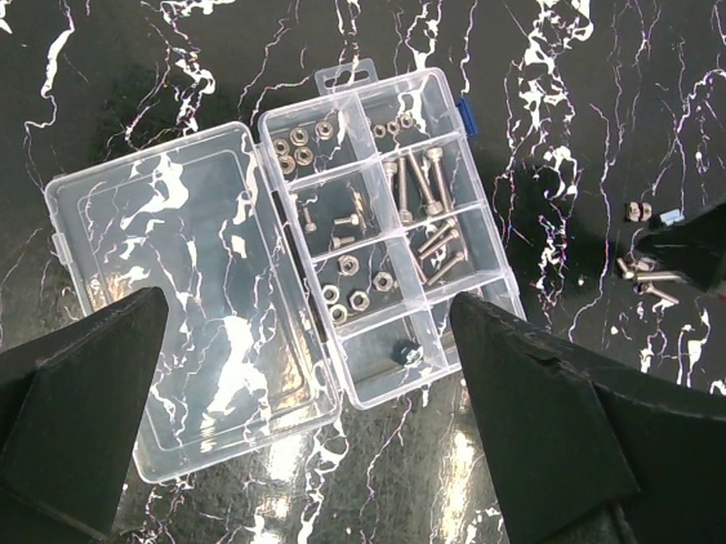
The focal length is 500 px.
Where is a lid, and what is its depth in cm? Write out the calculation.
Position in the image: (177, 215)
Edges: (140, 152), (243, 452)
Size in pixels = √((243 − 140)² + (452 − 152)²) = 317 px
True size ≈ 21.1 cm
Distance from the camera = focal length × true size / size in pixels = 500 × 21.1 / 317 = 33.3 cm
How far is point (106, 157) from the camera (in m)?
0.331
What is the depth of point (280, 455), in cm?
34.2
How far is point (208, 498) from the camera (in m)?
0.331
